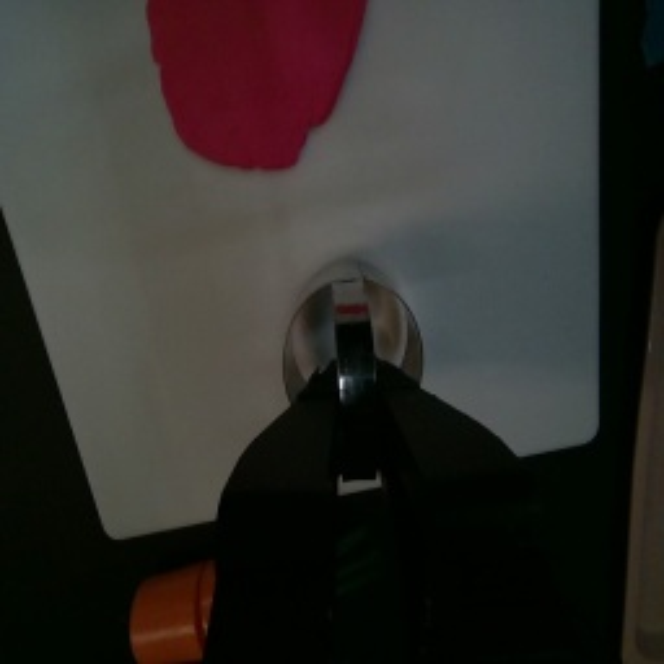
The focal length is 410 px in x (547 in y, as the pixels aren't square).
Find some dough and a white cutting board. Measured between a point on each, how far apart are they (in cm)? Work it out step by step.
Dough: pixel (255, 79), depth ≈ 18.1 cm
White cutting board: pixel (481, 156), depth ≈ 18.8 cm
Gap in the image plane ≈ 10.7 cm
Depth gap = 18.8 − 18.1 = 0.7 cm
Total distance = √(gap in the image plane² + depth gap²) = √(10.7² + 0.7²) = 10.7 cm
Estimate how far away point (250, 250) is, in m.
0.200
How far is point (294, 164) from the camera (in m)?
0.190
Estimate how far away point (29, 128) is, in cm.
19.0
